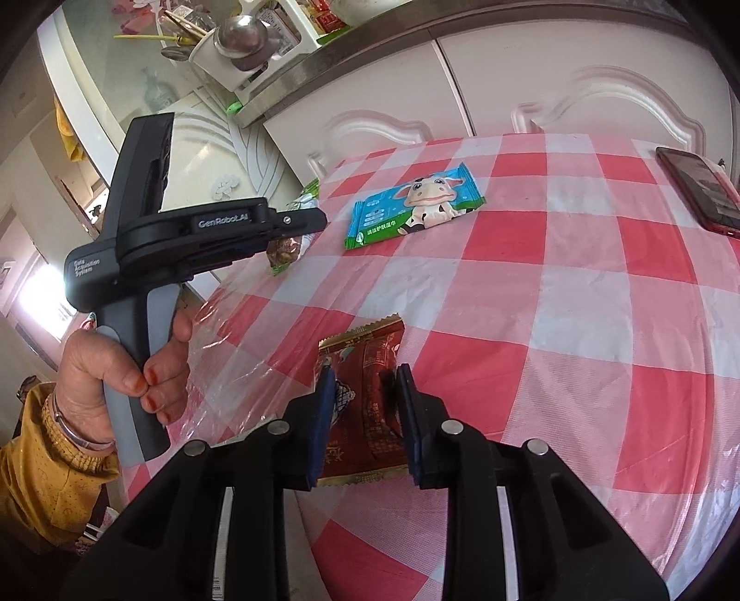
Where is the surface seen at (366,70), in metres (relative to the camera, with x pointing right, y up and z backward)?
(0.000, 0.334, -0.308)

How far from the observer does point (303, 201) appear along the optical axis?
7.80 inches

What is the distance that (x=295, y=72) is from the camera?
335 mm

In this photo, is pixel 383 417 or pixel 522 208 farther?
pixel 522 208

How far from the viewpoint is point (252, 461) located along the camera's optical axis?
0.200 feet

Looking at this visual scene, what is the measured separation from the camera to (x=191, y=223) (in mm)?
116

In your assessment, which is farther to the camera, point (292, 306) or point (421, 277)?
point (292, 306)

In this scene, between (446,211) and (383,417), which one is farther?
(446,211)

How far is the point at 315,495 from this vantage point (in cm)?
11.8

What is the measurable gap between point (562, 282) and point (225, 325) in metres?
0.297

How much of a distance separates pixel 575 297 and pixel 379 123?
391mm

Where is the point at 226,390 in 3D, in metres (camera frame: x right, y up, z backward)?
(-0.114, -0.073, -0.203)

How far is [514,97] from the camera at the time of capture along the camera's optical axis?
244 millimetres

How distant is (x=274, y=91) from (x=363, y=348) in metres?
0.494

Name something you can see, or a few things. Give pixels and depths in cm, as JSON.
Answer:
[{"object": "blue cow packet", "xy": [416, 204], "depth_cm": 21.4}, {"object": "red wrapper", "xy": [366, 370], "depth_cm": 12.1}]

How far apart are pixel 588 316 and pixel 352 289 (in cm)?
15.9

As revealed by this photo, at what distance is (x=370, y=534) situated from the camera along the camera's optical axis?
0.094 m

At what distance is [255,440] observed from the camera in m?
0.069
